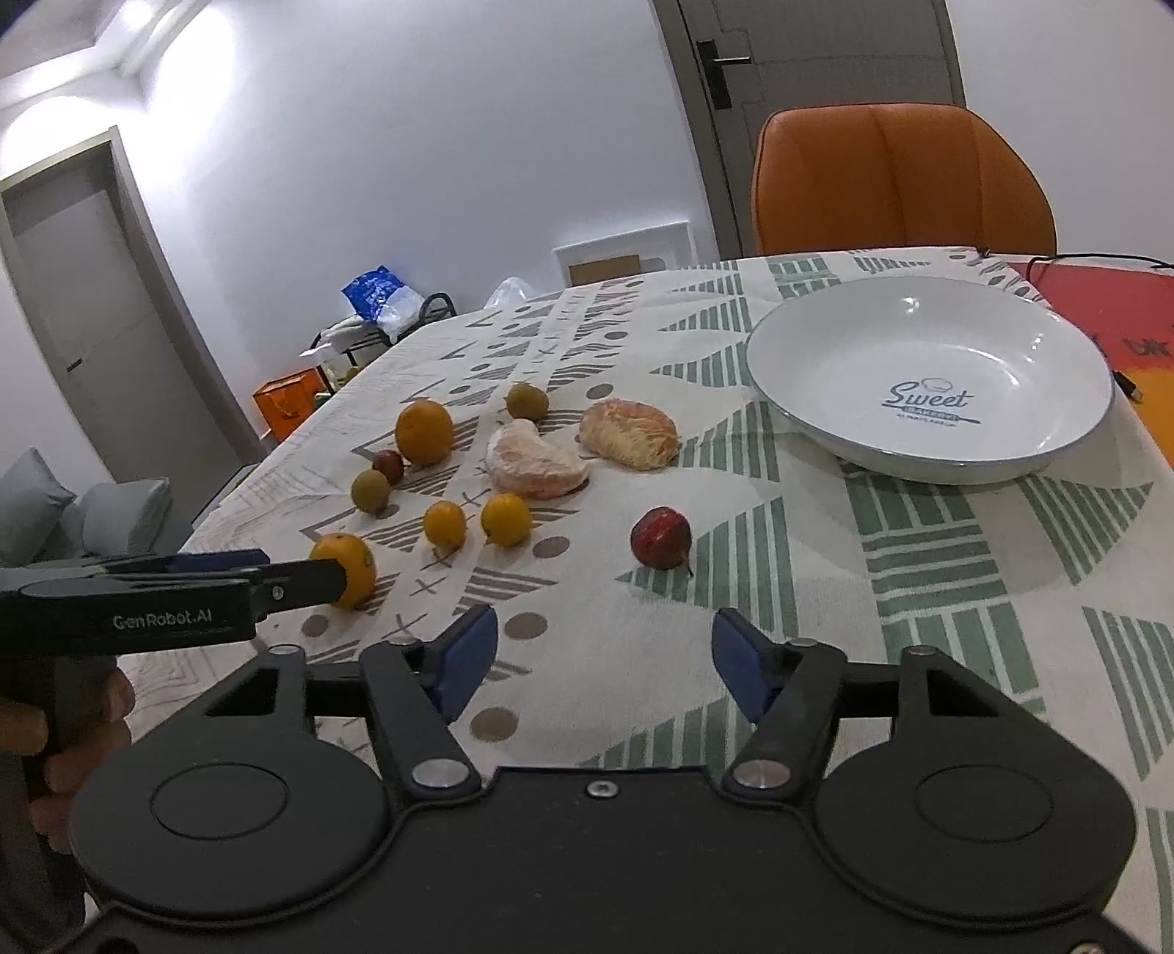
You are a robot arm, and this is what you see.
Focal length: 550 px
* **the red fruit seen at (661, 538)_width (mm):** 25
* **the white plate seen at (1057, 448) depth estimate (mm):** 156
